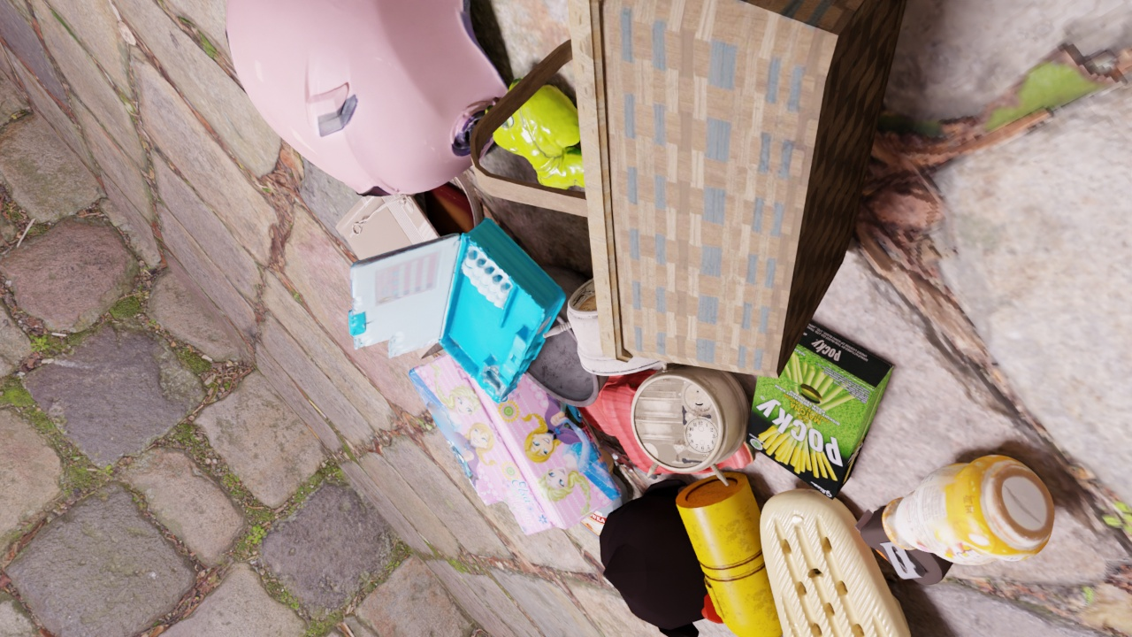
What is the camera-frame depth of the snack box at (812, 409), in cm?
59.3
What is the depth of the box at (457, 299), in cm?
71.0
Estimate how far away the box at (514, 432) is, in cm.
86.7
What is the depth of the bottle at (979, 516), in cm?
51.8
